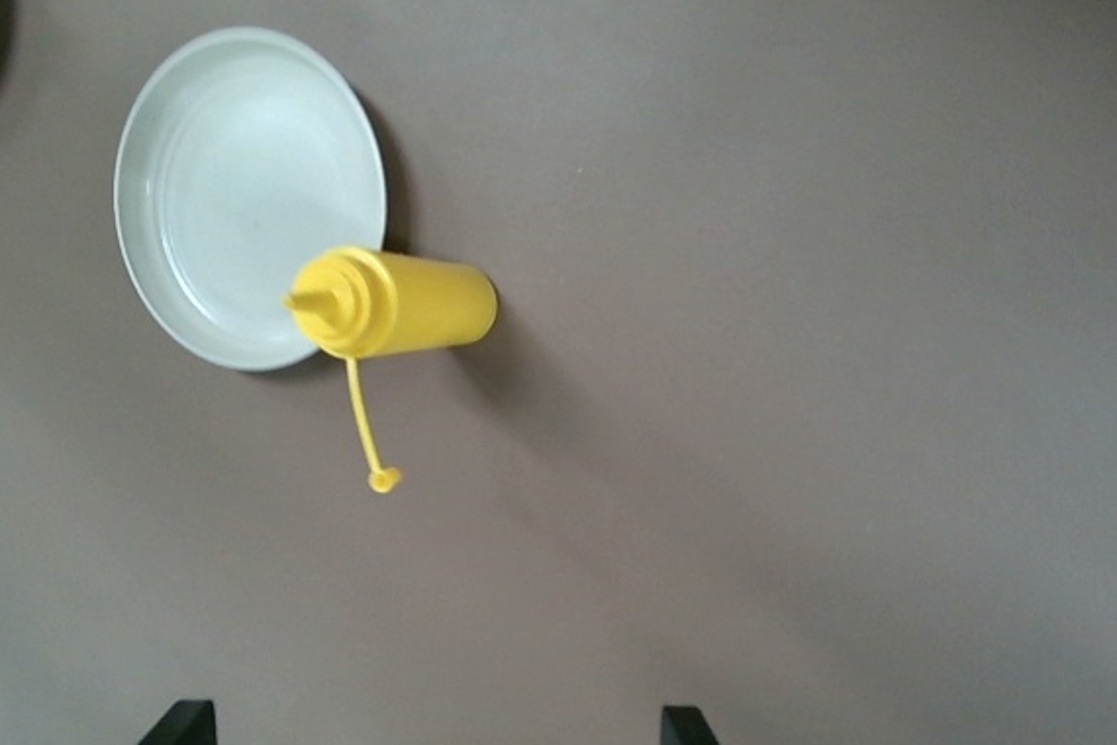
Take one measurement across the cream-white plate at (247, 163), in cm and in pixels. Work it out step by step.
True size ~ 19.5 cm
Edge pixels: (162, 324), (326, 63)
Size in the image = sqrt((326 - 162)**2 + (324 - 63)**2) = 308 px
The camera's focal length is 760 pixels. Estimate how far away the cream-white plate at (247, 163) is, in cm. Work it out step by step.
Distance from the camera = focal length * true size / size in the image = 760 * 19.5 / 308 = 48.1 cm
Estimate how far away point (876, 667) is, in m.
0.41
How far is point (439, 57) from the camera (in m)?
0.43
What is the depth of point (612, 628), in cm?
45.4
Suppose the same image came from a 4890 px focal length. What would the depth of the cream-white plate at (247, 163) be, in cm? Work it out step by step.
Distance from the camera = focal length * true size / size in the image = 4890 * 19.5 / 308 = 309.6 cm
